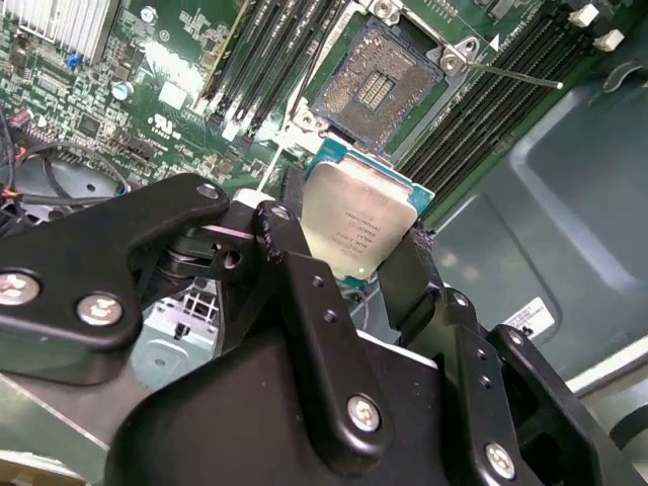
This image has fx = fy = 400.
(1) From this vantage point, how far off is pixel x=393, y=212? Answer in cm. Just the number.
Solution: 14.4
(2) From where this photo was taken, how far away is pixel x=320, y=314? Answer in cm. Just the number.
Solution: 7.7
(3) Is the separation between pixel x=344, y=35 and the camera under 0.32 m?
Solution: yes
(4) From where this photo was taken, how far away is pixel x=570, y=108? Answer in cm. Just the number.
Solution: 22.5
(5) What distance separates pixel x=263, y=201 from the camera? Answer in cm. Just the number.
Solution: 11.4
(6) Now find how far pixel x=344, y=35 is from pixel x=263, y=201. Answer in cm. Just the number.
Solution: 14.0
